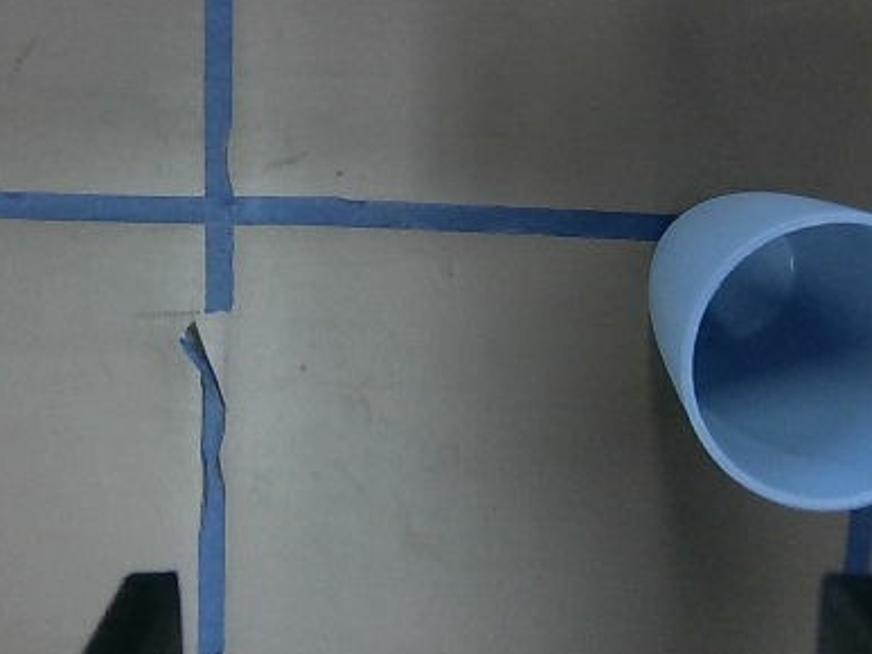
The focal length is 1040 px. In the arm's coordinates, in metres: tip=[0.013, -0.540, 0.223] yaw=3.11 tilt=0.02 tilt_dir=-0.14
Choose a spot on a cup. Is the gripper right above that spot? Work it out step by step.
Cup: at (819, 330)
Where the gripper would land: (460, 313)
Gap right in the picture ≈ 0.119 m
Gap up in the picture ≈ -0.003 m
Picture right, in the arm's axes = (cos(yaw), sin(yaw)) = (cos(3.11), sin(3.11)) = (-1.000, 0.032)
Picture up, in the arm's axes = (-sin(yaw), cos(yaw)) = (-0.032, -1.000)
Move = gap right × picture right + gap up × picture up = 0.119 × (-1.000, 0.032) + (-0.003) × (-0.032, -1.000) = (-0.119, 0.007) m
Target = tip + move = (0.013, -0.540) + (-0.119, 0.007) = (-0.106, -0.533) m
Distance to move = √((-0.119)² + 0.007²) = 0.119 m
Lined up (within 0.02 m)? 0.119 ≥ 0.02, so no
